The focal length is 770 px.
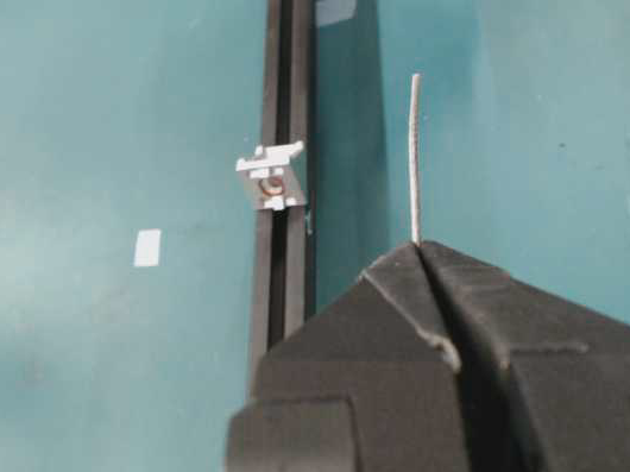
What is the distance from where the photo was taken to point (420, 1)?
38.3cm

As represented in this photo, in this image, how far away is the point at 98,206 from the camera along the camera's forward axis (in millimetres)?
359

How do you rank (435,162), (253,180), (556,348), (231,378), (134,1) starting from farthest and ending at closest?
(134,1) > (435,162) > (231,378) > (253,180) > (556,348)

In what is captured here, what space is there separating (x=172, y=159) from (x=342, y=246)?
9.8 centimetres

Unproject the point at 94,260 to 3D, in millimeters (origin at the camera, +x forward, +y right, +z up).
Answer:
(343, -97, -11)

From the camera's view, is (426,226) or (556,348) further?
(426,226)

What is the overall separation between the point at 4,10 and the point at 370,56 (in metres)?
0.22

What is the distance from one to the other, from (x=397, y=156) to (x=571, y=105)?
7.8 cm

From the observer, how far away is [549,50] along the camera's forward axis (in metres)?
0.35

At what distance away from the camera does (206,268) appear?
1.082 feet

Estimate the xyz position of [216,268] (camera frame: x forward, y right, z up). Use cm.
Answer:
(32.9, -4.2, -1.4)

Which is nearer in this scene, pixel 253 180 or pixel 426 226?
pixel 253 180

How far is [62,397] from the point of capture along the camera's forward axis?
312mm

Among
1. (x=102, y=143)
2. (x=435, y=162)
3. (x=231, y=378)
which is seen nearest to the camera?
(x=231, y=378)

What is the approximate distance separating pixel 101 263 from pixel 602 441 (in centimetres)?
29.6

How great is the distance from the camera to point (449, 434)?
0.07m

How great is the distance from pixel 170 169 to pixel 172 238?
0.04m

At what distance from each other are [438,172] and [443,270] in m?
0.21

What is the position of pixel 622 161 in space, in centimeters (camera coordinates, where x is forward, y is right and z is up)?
(31.4, 12.6, 3.1)

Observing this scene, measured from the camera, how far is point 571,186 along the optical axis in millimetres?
313

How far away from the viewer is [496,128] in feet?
1.10

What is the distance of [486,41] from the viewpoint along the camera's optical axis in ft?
1.19

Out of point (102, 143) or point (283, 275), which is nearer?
point (283, 275)
